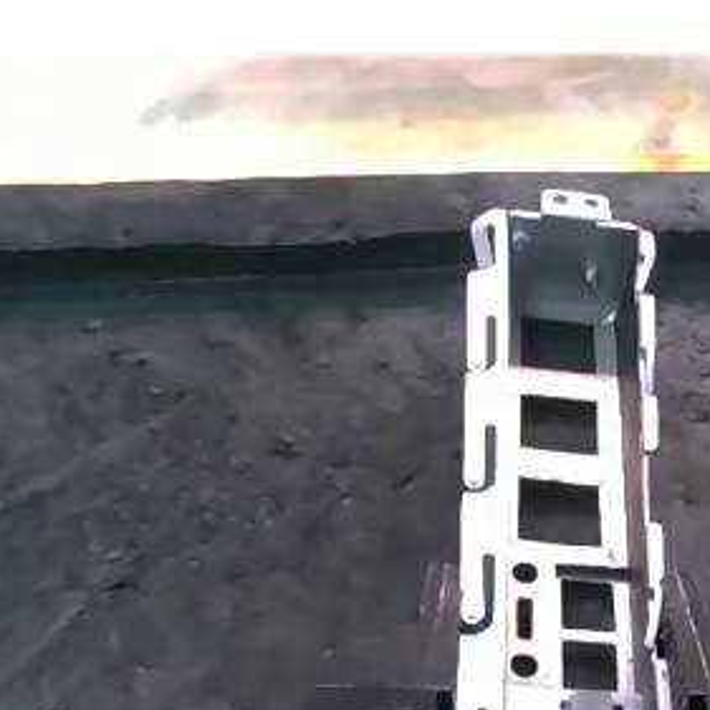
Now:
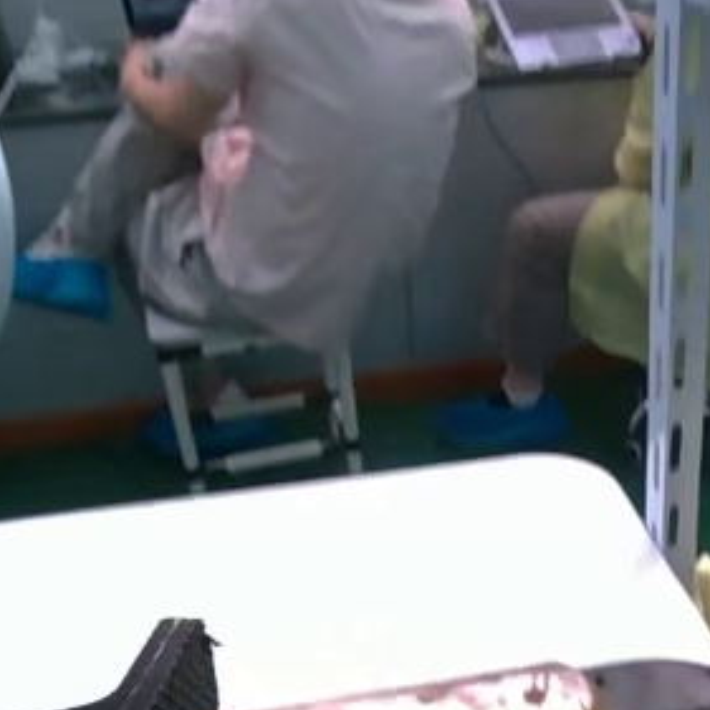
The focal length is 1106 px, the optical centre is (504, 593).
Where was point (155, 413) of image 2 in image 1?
out of view
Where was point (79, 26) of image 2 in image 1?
out of view
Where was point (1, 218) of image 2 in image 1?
out of view
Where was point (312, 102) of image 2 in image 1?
out of view
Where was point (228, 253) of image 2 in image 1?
out of view
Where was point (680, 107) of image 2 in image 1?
out of view
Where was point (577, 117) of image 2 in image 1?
out of view
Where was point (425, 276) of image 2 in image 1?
out of view
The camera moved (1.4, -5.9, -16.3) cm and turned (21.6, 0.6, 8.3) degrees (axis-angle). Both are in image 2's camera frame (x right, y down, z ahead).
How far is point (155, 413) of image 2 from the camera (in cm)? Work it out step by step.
In image 1: out of view, so can't triangulate
Depth ≈ 261.8 cm
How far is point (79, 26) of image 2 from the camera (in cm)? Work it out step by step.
In image 1: out of view, so can't triangulate
Depth ≈ 255.4 cm
